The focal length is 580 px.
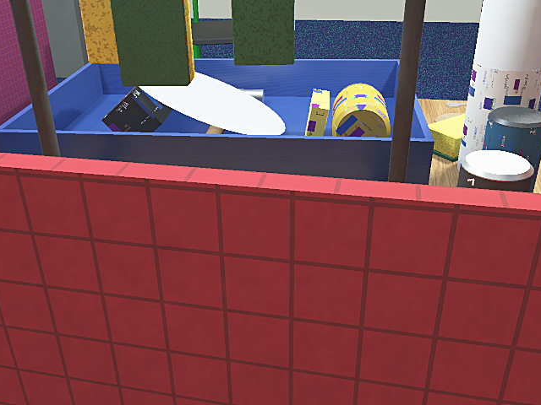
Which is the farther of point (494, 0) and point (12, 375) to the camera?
point (494, 0)

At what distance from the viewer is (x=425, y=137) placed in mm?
748

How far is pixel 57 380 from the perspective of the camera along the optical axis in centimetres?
45.0

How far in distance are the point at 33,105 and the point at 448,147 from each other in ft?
1.88

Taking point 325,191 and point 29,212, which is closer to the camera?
point 325,191

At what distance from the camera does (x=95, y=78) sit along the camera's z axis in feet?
3.68

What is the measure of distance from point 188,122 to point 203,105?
0.326ft

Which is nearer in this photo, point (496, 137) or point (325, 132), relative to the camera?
point (496, 137)

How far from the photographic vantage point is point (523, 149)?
67.0 centimetres

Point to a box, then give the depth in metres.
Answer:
(318, 113), 0.859 metres

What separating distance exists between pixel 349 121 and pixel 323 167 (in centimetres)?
10.9

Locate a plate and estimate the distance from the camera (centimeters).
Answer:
[219, 105], 95.4 centimeters

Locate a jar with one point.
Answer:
[360,113]

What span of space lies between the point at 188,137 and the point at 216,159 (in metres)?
0.05

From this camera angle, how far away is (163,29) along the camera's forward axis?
1.908 feet

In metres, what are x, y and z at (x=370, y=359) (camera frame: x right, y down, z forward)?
(0.064, 0.102, 0.374)

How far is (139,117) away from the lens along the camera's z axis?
0.88 m

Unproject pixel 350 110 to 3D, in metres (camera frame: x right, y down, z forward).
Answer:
(0.115, -0.132, 0.833)

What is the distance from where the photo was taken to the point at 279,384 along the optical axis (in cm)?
40.1

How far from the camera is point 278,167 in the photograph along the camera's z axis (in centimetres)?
77.6
